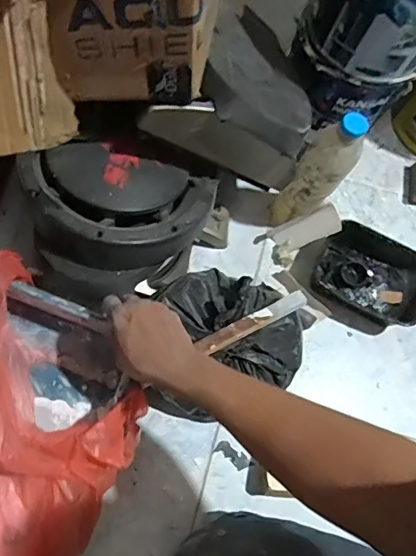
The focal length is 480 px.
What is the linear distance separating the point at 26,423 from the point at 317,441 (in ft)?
1.064

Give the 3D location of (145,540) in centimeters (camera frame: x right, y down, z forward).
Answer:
(-9.0, 38.0, 63.5)

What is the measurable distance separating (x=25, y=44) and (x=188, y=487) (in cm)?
58.0

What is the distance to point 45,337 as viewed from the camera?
0.652 m

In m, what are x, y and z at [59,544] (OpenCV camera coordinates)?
(-0.185, 0.336, 0.535)

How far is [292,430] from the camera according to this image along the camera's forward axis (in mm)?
426

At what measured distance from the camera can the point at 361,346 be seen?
802 mm

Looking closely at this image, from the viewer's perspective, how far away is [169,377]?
0.491 metres

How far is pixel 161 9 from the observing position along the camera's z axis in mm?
493

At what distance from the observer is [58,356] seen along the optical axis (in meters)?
0.646

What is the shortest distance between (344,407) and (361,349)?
9.7 centimetres

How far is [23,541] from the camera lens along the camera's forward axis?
52.8cm

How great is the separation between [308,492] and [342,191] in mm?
588

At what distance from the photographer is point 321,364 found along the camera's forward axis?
77.3cm

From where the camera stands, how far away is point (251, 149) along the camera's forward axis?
658mm

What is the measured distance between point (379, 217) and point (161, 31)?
515 millimetres

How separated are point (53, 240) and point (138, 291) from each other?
144 millimetres

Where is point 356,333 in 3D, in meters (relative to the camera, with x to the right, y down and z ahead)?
(0.223, 0.099, 0.806)
